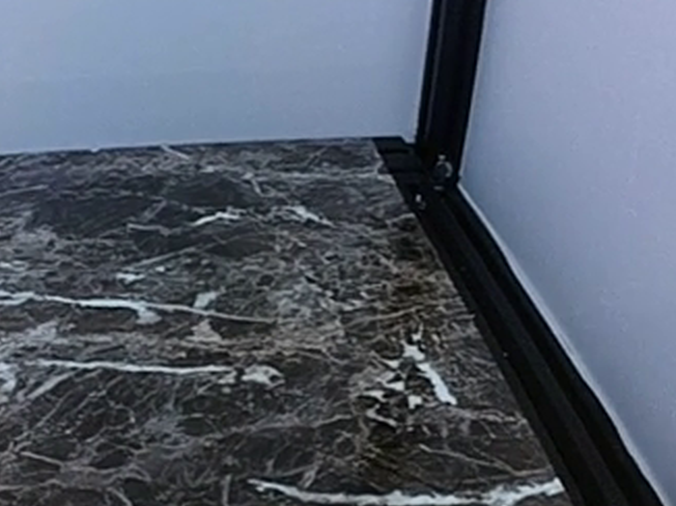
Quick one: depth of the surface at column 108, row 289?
333mm
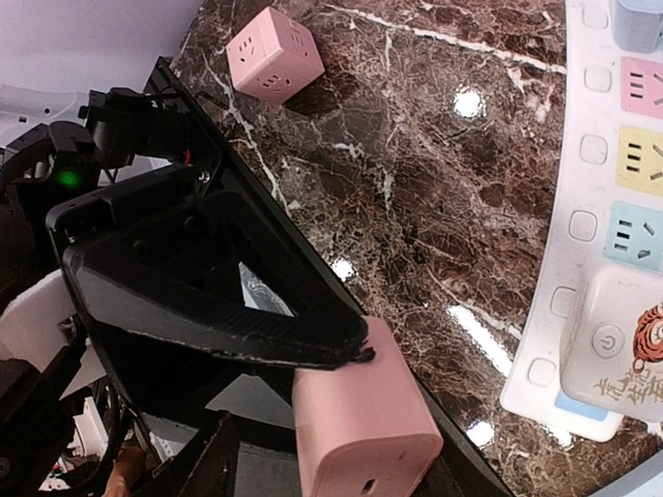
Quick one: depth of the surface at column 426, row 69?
234mm
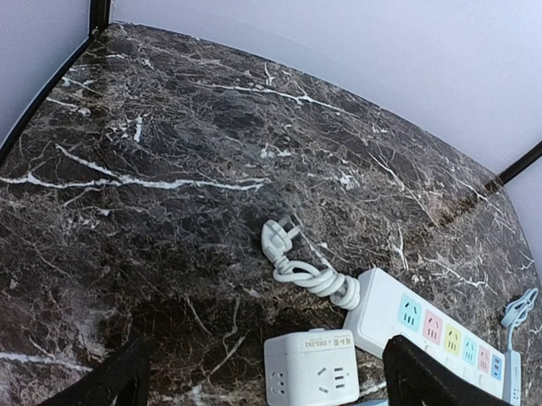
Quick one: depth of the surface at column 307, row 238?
303mm
